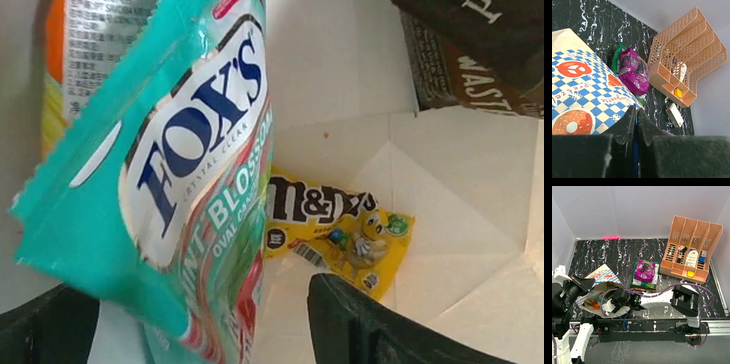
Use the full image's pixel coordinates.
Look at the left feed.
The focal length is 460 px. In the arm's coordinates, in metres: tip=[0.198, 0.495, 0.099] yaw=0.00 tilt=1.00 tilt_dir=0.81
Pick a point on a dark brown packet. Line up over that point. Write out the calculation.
Dark brown packet: pixel (488, 10)
Where the gripper would land: (203, 279)
Error right in the image ~ 0.094 m
Error up in the image ~ 0.089 m
Image right, in the arm's axes = (cos(yaw), sin(yaw)) = (cos(0.00), sin(0.00)) = (1.000, 0.000)
Image up, in the arm's axes = (-sin(yaw), cos(yaw)) = (0.000, 1.000)
Move = error right * image right + error up * image up = 0.094 * (1.000, 0.000) + 0.089 * (0.000, 1.000) = (0.094, 0.089) m
Target = tip + move = (0.198, 0.495) + (0.094, 0.089) = (0.292, 0.584) m
Length of the move = sqrt(0.094**2 + 0.089**2) = 0.129 m
Lined up to begin with (within 0.02 m)? 0.129 >= 0.02, so no
